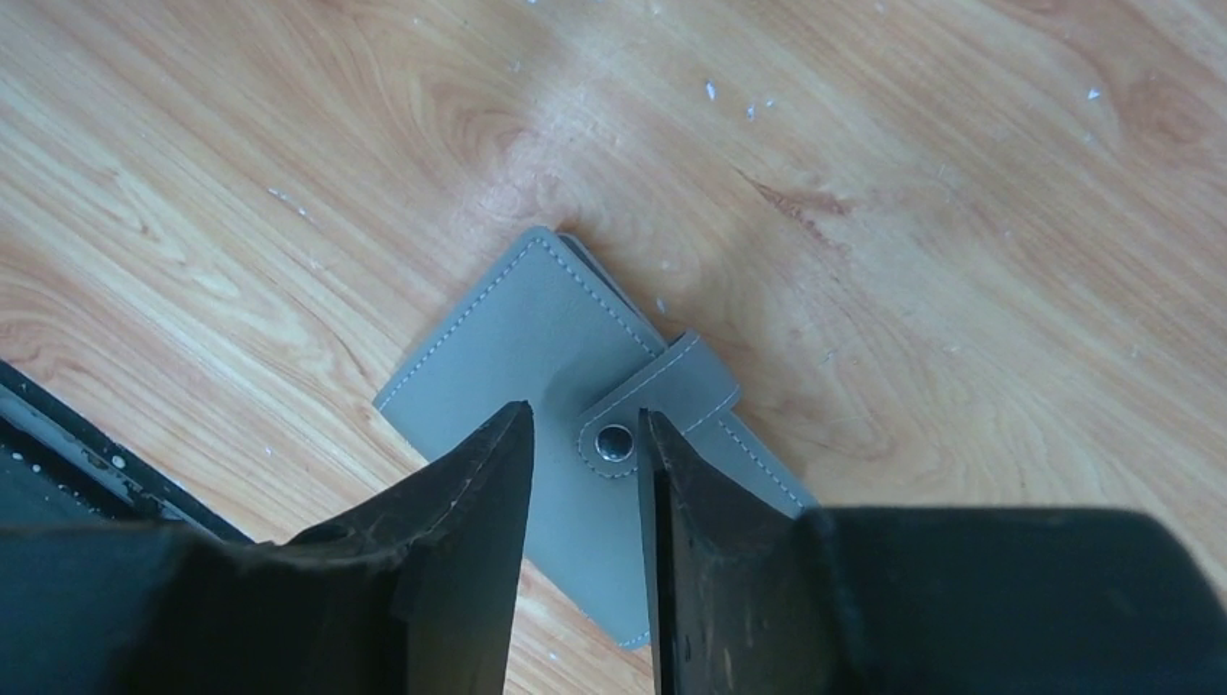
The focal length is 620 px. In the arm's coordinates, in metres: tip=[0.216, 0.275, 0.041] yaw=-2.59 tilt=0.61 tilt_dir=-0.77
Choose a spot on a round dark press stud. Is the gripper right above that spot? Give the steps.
Round dark press stud: pixel (615, 440)
Going straight down, the gripper lands at: (588, 408)
Error right in the picture ≈ 0.006 m
Error up in the picture ≈ -0.009 m
Picture right, in the arm's axes = (cos(yaw), sin(yaw)) = (cos(-2.59), sin(-2.59)) = (-0.852, -0.524)
Picture up, in the arm's axes = (-sin(yaw), cos(yaw)) = (0.524, -0.852)
Move = error right × picture right + error up × picture up = 0.006 × (-0.852, -0.524) + (-0.009) × (0.524, -0.852) = (-0.010, 0.005) m
New position = tip + move = (0.216, 0.275) + (-0.010, 0.005) = (0.206, 0.280) m
Distance to move = √((-0.010)² + 0.005²) = 0.011 m
Lined up (within 0.02 m)? 0.011 < 0.02, so yes
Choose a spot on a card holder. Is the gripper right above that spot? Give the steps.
Card holder: pixel (547, 340)
Going straight down, the gripper lands at: (588, 408)
Error right in the picture ≈ -0.011 m
Error up in the picture ≈ 0.016 m
Picture right, in the arm's axes = (cos(yaw), sin(yaw)) = (cos(-2.59), sin(-2.59)) = (-0.852, -0.524)
Picture up, in the arm's axes = (-sin(yaw), cos(yaw)) = (0.524, -0.852)
Move = error right × picture right + error up × picture up = -0.011 × (-0.852, -0.524) + 0.016 × (0.524, -0.852) = (0.018, -0.008) m
New position = tip + move = (0.216, 0.275) + (0.018, -0.008) = (0.234, 0.267) m
Distance to move = √(0.018² + (-0.008)²) = 0.01970 m
Lined up (within 0.02 m)? 0.01970 < 0.02, so yes
